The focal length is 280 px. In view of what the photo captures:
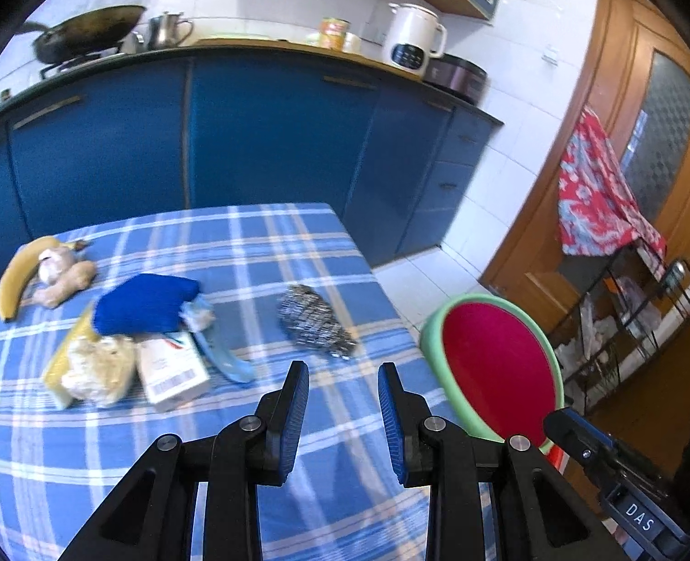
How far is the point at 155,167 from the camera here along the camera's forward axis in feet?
1.410

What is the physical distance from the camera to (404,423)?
7.7 cm

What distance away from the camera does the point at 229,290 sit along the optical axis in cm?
26.2

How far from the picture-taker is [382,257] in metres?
1.210

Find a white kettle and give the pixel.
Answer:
(411, 43)

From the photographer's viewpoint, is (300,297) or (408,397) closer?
(408,397)

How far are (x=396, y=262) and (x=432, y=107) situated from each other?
2.413 feet

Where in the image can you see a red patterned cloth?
(594, 203)

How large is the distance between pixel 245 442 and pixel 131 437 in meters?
0.160

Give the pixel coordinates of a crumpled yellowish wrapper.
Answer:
(93, 371)

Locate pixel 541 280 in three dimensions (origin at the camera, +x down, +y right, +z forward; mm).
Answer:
(-14, 930, 1104)

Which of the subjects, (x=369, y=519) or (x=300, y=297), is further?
(x=300, y=297)

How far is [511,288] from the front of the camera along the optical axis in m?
1.246

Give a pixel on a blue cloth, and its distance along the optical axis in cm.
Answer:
[143,310], 16.9 cm

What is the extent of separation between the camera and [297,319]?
0.221 metres

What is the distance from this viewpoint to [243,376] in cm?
19.6

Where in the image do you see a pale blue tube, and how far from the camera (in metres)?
[224, 358], 0.196 metres

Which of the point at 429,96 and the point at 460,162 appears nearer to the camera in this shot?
the point at 429,96

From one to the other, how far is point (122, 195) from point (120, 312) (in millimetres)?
421

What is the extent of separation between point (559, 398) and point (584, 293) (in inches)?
39.52

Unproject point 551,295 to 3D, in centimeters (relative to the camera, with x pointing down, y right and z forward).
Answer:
(5.6, 97.7, 107.8)

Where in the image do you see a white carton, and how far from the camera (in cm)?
[171, 372], 16.9 cm

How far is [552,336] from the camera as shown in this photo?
41.76 inches
